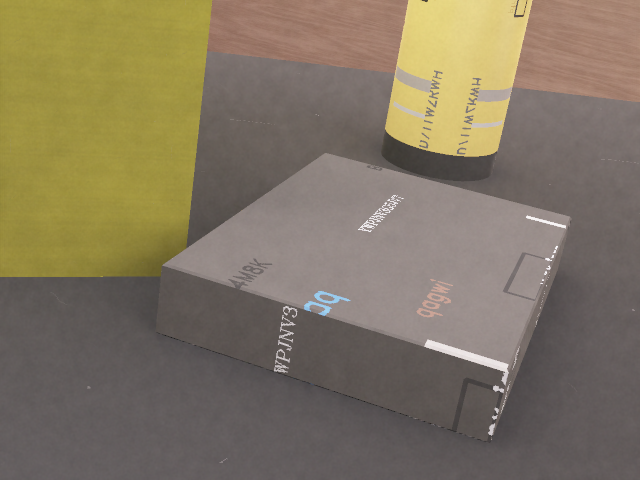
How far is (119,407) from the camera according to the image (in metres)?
0.298

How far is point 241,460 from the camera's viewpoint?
0.283 metres

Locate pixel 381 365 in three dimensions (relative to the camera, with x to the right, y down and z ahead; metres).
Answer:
(0.020, 0.041, 0.314)

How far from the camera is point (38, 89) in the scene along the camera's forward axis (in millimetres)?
339

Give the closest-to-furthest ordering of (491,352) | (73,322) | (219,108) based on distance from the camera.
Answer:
(491,352), (73,322), (219,108)

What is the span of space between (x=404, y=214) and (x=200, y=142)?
176 mm

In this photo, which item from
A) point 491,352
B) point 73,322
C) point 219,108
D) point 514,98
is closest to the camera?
point 491,352

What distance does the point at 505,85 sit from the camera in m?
0.541

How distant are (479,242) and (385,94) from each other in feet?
1.109

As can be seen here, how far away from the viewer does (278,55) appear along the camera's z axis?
3112 millimetres

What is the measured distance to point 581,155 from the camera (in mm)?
641

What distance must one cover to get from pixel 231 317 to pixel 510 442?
0.101 meters

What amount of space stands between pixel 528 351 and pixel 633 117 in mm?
450

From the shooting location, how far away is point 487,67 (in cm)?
52.7

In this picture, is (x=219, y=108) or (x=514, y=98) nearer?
(x=219, y=108)

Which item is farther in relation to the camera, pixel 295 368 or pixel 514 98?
pixel 514 98

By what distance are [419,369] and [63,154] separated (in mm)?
150

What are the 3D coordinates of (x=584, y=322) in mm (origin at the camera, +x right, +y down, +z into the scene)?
(110, 34, 404)

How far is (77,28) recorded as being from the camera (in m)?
0.335

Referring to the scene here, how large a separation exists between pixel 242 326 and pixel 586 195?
0.301 m

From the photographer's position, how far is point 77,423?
0.287 m

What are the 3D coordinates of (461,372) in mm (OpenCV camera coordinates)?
(44, 42, 305)
